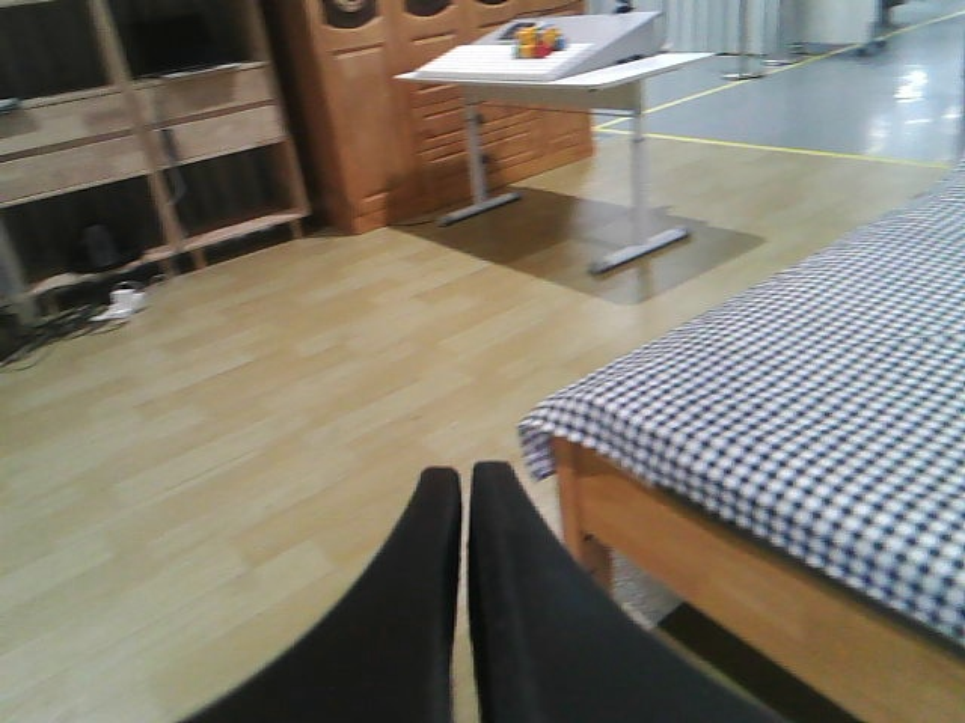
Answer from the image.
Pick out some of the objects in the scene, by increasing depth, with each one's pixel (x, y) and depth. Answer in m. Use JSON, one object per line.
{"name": "checkered tablecloth", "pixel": [816, 411], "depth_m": 0.881}
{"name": "wooden shelf", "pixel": [35, 178], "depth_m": 2.756}
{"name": "wooden shelf", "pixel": [68, 121], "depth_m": 2.764}
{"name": "white power strip", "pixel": [127, 300], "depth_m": 2.871}
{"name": "wooden shelf", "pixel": [61, 280], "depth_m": 2.955}
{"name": "wooden shelf", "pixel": [204, 95], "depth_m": 3.021}
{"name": "wooden shelf", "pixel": [204, 139], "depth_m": 3.063}
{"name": "wooden shelf", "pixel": [238, 229], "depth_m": 3.300}
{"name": "wooden cabinet", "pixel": [380, 149], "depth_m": 3.369}

